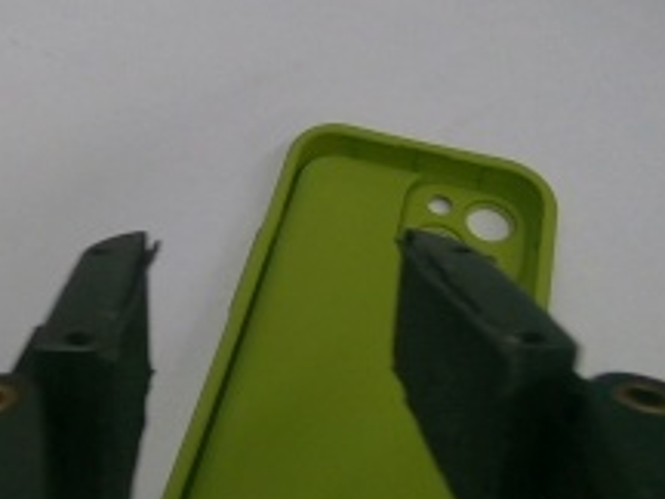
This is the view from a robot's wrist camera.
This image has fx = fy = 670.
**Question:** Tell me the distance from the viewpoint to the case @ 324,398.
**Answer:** Somewhere near 0.170 meters.

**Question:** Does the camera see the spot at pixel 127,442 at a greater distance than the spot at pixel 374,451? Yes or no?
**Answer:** No

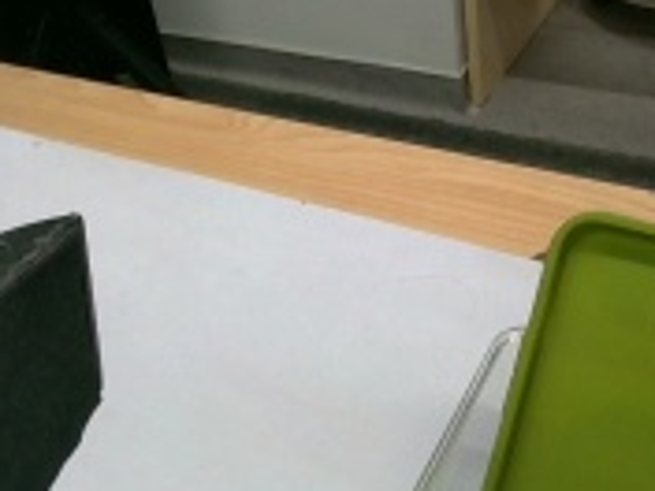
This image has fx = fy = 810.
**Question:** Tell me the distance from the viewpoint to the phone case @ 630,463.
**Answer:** Somewhere near 0.236 meters.

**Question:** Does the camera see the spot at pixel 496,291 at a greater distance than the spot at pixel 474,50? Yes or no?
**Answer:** No

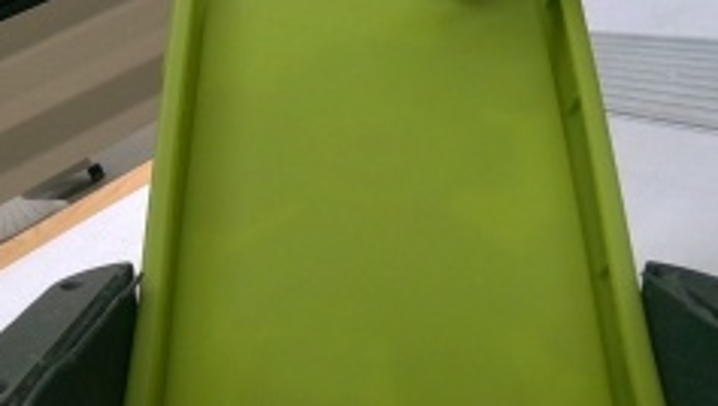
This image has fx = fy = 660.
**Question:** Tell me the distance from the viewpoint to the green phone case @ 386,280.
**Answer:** Somewhere near 0.095 meters.

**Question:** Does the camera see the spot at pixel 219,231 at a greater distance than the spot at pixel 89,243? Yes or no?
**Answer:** No

